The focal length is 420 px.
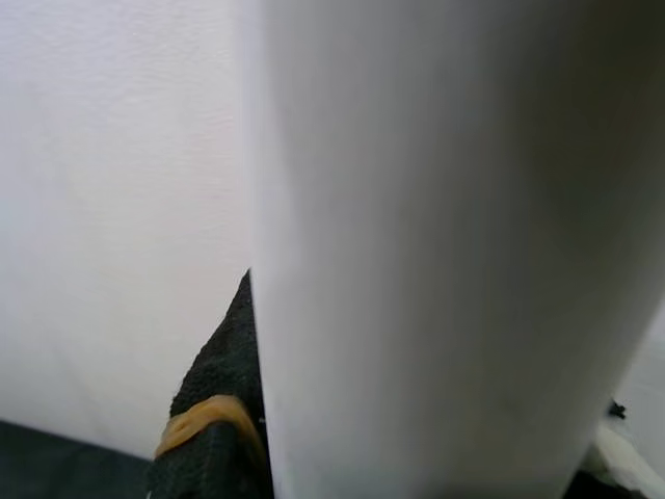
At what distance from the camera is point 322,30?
10.3 centimetres

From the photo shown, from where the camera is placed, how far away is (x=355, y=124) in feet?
0.321

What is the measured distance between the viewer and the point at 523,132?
9.2 cm

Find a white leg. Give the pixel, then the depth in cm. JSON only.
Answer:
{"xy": [448, 260], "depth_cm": 9.4}

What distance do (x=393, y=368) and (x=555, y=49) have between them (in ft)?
0.254

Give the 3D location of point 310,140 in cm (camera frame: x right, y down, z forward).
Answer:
(-0.6, -2.5, 10.3)

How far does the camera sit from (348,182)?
0.097 meters

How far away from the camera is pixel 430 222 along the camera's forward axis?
0.305 ft

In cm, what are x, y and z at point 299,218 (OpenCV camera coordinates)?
(-0.8, -0.6, 9.9)

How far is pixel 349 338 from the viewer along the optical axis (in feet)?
0.305

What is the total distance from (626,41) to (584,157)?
0.082 feet

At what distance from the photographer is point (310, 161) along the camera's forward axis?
0.335ft

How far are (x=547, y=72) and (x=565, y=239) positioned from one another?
38 millimetres

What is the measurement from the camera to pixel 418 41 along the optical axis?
9.3cm

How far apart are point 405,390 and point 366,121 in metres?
0.062
